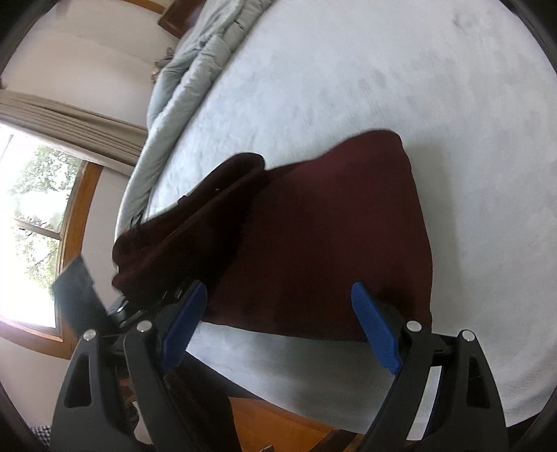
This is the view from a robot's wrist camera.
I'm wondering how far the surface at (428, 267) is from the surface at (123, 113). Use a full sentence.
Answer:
The surface at (428, 267) lies at a distance from the surface at (123, 113) of about 1891 mm.
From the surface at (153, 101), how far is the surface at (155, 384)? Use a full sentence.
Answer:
The surface at (155, 384) lies at a distance from the surface at (153, 101) of about 1260 mm.
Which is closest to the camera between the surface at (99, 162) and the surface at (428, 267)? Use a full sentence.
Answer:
The nearer to the camera, of the surface at (99, 162) and the surface at (428, 267), is the surface at (428, 267).
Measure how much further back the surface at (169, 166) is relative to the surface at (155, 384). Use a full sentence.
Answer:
Relative to the surface at (155, 384), the surface at (169, 166) is further back by 659 mm.
